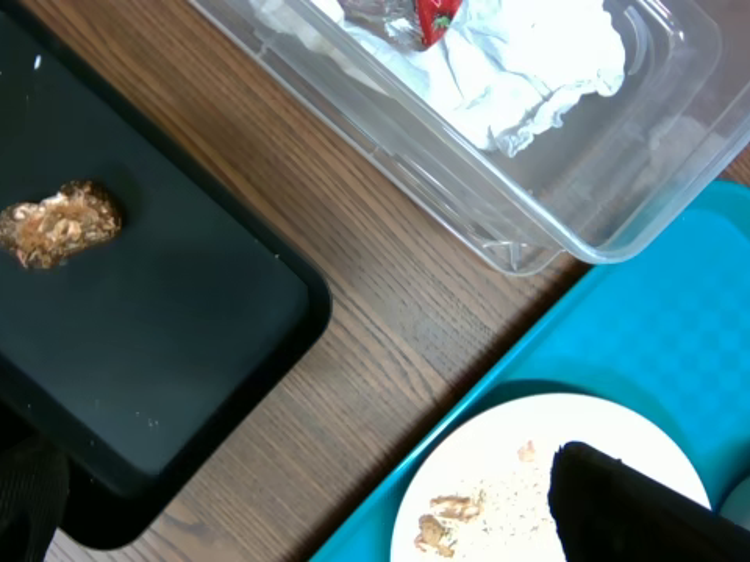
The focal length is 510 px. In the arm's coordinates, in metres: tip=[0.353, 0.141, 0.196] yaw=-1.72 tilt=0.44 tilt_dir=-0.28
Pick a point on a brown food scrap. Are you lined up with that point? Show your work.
Brown food scrap: pixel (50, 228)
Where the gripper would land: (288, 333)
Error right in the image ≈ -0.129 m
Error up in the image ≈ 0.058 m
Image right, in the arm's axes = (cos(yaw), sin(yaw)) = (cos(-1.72), sin(-1.72)) = (-0.149, -0.989)
Image up, in the arm's axes = (-sin(yaw), cos(yaw)) = (0.989, -0.149)
Move = error right × image right + error up × image up = -0.129 × (-0.149, -0.989) + 0.058 × (0.989, -0.149) = (0.077, 0.119) m
Goal = tip + move = (0.353, 0.141) + (0.077, 0.119) = (0.430, 0.260) m
Length of the move = √(0.077² + 0.119²) = 0.142 m
Lined up (within 0.02 m)? 0.142 ≥ 0.02, so no
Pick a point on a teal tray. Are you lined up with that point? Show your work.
Teal tray: pixel (672, 336)
Where the gripper would land: (288, 333)
Error right in the image ≈ 0.237 m
Error up in the image ≈ -0.001 m
Image right, in the arm's axes = (cos(yaw), sin(yaw)) = (cos(-1.72), sin(-1.72)) = (-0.149, -0.989)
Image up, in the arm's axes = (-sin(yaw), cos(yaw)) = (0.989, -0.149)
Move = error right × image right + error up × image up = 0.237 × (-0.149, -0.989) + (-0.001) × (0.989, -0.149) = (-0.036, -0.234) m
Goal = tip + move = (0.353, 0.141) + (-0.036, -0.234) = (0.317, -0.093) m
Length of the move = √((-0.036)² + (-0.234)²) = 0.237 m
Lined up (within 0.02 m)? 0.237 ≥ 0.02, so no
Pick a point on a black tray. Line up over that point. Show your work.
Black tray: pixel (119, 352)
Where the gripper would land: (288, 333)
Error right in the image ≈ -0.098 m
Error up in the image ≈ -0.012 m
Image right, in the arm's axes = (cos(yaw), sin(yaw)) = (cos(-1.72), sin(-1.72)) = (-0.149, -0.989)
Image up, in the arm's axes = (-sin(yaw), cos(yaw)) = (0.989, -0.149)
Move = error right × image right + error up × image up = -0.098 × (-0.149, -0.989) + (-0.012) × (0.989, -0.149) = (0.003, 0.099) m
Goal = tip + move = (0.353, 0.141) + (0.003, 0.099) = (0.356, 0.240) m
Length of the move = √(0.003² + 0.099²) = 0.099 m
Lined up before moving (within 0.02 m)? 0.099 ≥ 0.02, so no
